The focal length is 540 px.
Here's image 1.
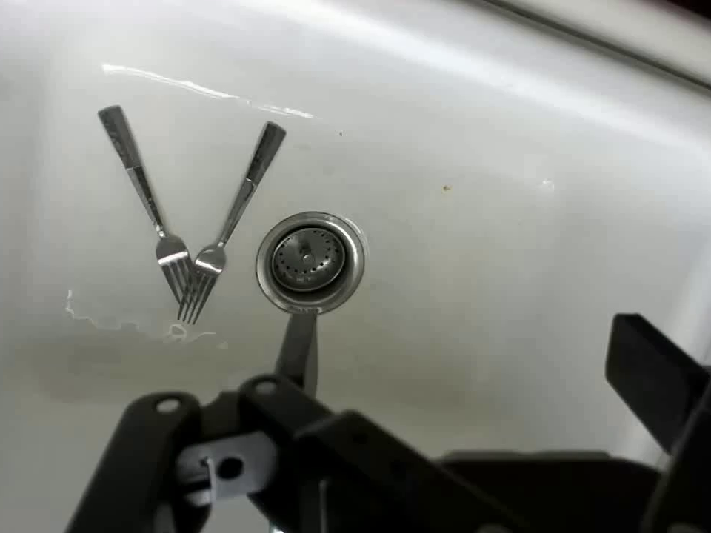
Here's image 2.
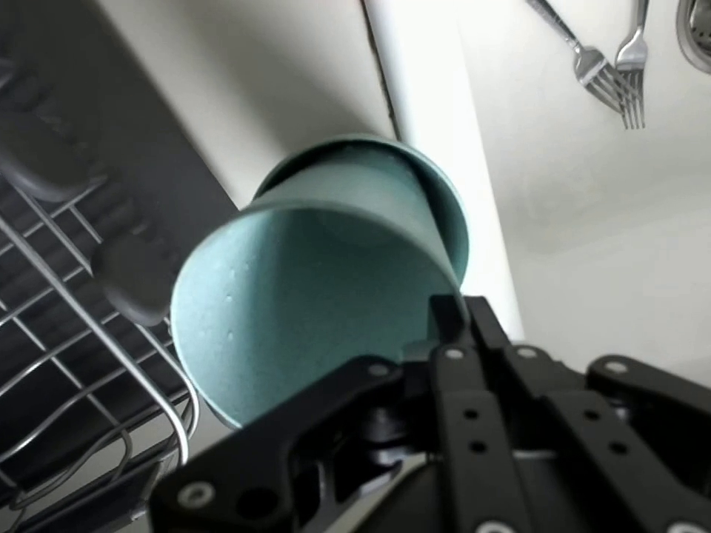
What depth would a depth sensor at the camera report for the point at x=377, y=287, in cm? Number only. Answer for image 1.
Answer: 59.8
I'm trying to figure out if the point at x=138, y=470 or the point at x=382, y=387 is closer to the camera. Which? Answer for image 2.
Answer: point at x=382, y=387
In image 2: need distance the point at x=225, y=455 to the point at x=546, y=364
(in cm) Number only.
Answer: 7.3
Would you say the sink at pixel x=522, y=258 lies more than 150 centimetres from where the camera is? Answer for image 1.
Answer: No.
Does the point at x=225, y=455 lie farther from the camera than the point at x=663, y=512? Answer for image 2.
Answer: Yes.
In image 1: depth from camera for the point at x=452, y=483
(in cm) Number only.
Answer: 7.8
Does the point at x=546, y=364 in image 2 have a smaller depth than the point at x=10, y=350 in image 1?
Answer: Yes.
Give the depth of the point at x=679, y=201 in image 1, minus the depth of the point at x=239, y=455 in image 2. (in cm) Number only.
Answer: 46.1
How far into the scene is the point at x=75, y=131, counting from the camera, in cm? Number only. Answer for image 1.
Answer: 46.3
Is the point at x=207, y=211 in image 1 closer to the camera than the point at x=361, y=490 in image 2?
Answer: No.
